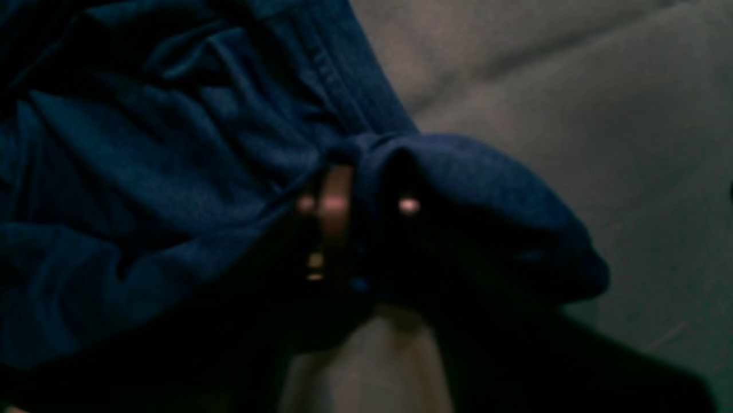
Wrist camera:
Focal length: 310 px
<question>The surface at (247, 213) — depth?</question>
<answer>4.5 inches</answer>
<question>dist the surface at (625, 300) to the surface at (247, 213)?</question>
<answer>5.3 inches</answer>
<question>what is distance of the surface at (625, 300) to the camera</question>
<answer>4.2 inches</answer>
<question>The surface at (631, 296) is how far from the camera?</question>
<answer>4.1 inches</answer>
